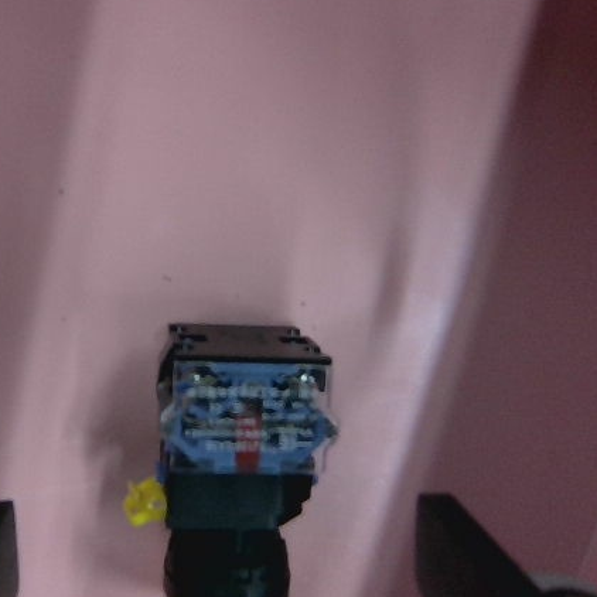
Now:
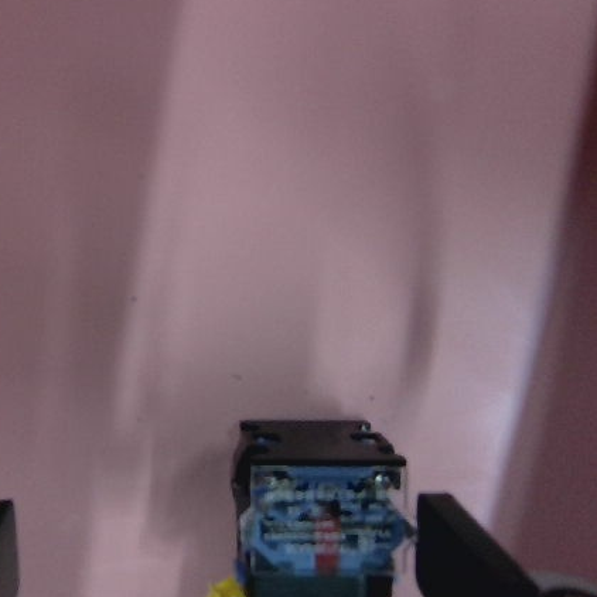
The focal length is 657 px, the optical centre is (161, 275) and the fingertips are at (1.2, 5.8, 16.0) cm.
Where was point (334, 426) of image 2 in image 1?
[263, 330]
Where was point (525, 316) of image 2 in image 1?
[459, 226]
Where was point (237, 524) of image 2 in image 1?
[159, 425]
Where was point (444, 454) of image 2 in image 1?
[371, 363]
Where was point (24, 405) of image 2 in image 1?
out of view
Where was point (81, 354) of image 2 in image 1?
[3, 250]
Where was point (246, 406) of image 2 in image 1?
[175, 309]
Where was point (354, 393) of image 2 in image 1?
[286, 301]
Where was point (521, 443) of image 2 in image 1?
[447, 354]
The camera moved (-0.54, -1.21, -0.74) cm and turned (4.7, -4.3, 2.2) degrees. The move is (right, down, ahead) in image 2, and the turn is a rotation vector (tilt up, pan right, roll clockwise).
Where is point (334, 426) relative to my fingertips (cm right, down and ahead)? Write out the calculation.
Match in image 1: (263, 330)
Lens distortion: small
Without the rotation = (263, 330) rotated by (-4.7, 4.3, -2.2) degrees = (319, 381)
Disparity in y = 381 − 426 = -45 px
Pixels from centre = 381 − 275 = 106 px
Depth = (focal length × move down − pixels from centre × move ahead) / disparity = (657 × (-1.21) − 106 × (-0.74)) / (-45) = (-794.97 − (-78.44)) / (-45) = -716.53 / (-45) = 15.9 cm
Right of the camera = (x − centre x) × depth / focal length = (334 − 161) × 15.9 / 657 = 4.2 cm
Down from the camera = (y − centre y) × depth / focal length = (426 − 275) × 15.9 / 657 = 3.7 cm
Offset = (right, down, depth) − fingertips = (4.2, 3.7, 15.9) − (1.2, 5.8, 16.0) = (3.0, -2.1, -0.1) cm
Between the fingers? no
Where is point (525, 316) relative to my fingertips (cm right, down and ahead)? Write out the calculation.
Match in image 1: (459, 226)
Lens distortion: small
Without the rotation = (459, 226) rotated by (-4.7, 4.3, -2.2) degrees = (518, 266)
Disparity in y = 266 − 316 = -50 px
Pixels from centre = 266 − 275 = -9 px
Depth = (focal length × move down − pixels from centre × move ahead) / disparity = (657 × (-1.21) − (-9) × (-0.74)) / (-50) = (-794.97 − 6.66) / (-50) = -801.63 / (-50) = 16.0 cm
Right of the camera = (x − centre x) × depth / focal length = (525 − 161) × 16.0 / 657 = 8.9 cm
Down from the camera = (y − centre y) × depth / focal length = (316 − 275) × 16.0 / 657 = 1.0 cm
Offset = (right, down, depth) − fingertips = (8.9, 1.0, 16.0) − (1.2, 5.8, 16.0) = (7.7, -4.8, 0.0) cm
Between the fingers? no
